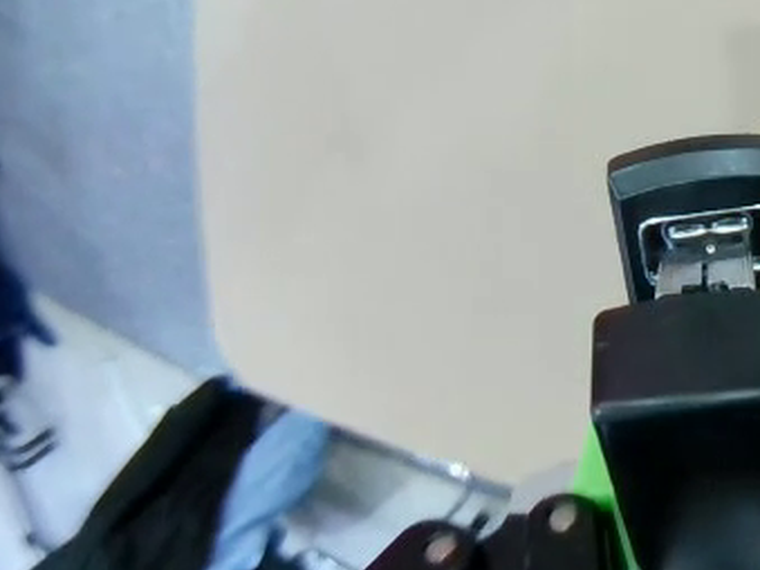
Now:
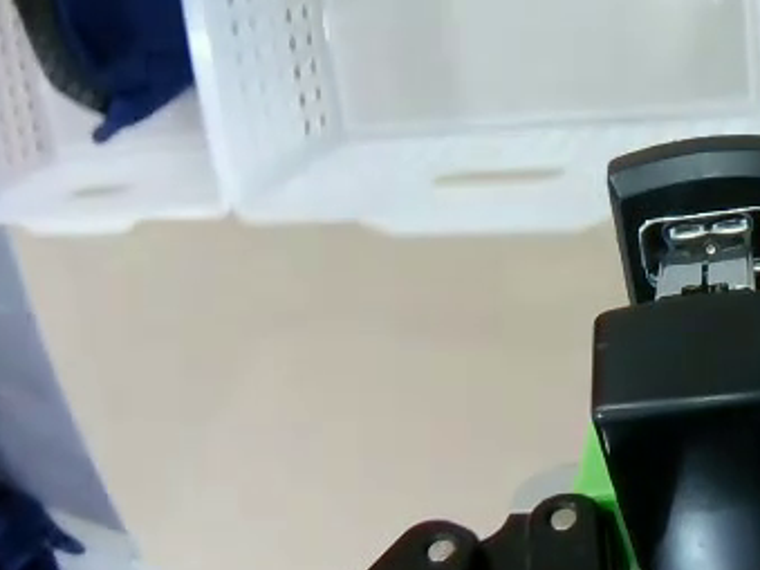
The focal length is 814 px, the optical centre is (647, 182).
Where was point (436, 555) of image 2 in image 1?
on the gripper
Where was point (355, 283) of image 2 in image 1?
out of view
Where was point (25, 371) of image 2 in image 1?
[52, 139]
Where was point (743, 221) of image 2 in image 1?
moved
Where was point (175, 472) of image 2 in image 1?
[313, 81]
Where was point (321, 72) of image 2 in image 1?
out of view
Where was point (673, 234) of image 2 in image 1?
moved
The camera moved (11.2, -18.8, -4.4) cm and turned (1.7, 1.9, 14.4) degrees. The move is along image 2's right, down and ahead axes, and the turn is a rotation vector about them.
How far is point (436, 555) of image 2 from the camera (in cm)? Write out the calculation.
Same point in image 1: it moves with the camera, so can't triangulate
Depth ≈ 10.0 cm
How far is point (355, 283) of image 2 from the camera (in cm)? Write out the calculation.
Same point in image 1: out of view, so can't triangulate
Depth ≈ 38.2 cm
